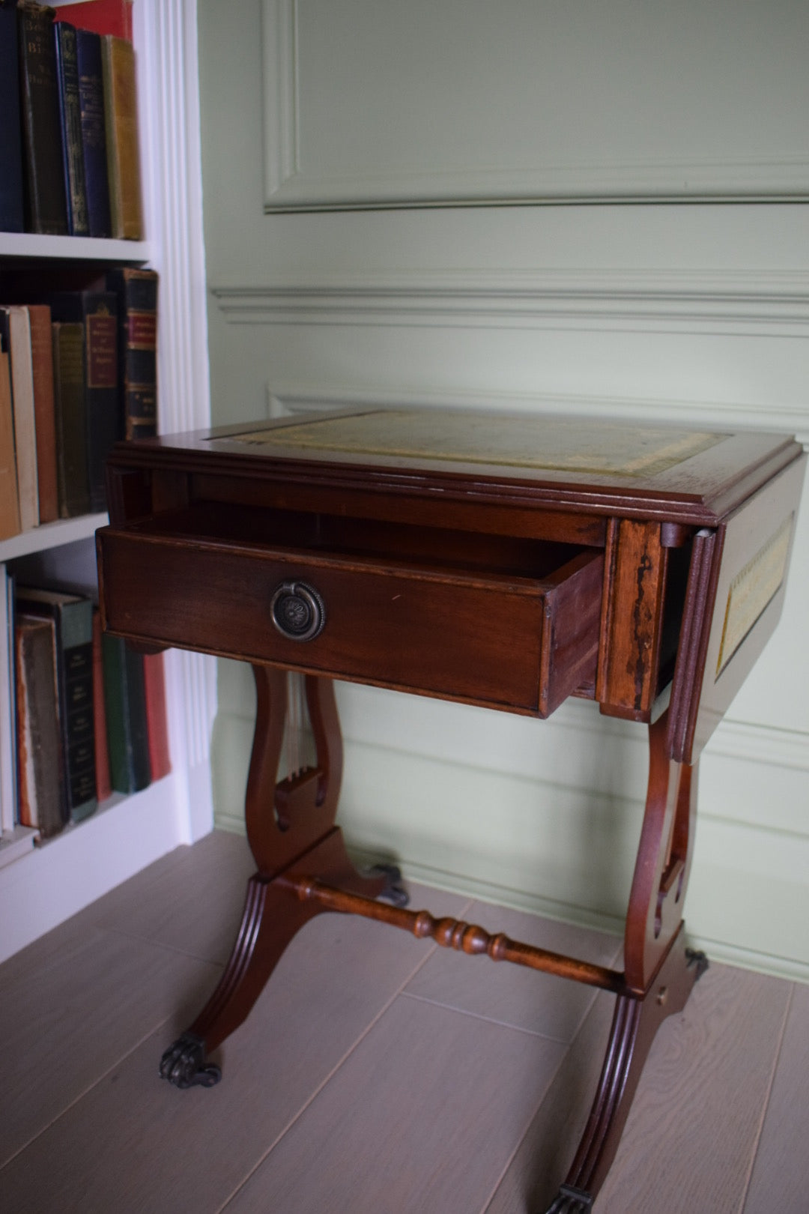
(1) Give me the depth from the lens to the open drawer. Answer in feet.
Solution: 3.6ft
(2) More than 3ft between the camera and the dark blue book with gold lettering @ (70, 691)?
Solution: Yes
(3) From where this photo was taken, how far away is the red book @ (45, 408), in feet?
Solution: 4.8ft
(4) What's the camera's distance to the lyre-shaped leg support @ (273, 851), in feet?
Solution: 4.7ft
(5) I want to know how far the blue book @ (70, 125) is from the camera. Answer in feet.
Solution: 4.8ft
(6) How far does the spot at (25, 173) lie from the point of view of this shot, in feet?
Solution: 4.7ft
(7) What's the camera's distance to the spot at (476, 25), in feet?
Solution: 4.7ft
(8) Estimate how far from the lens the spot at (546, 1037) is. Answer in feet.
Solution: 4.6ft
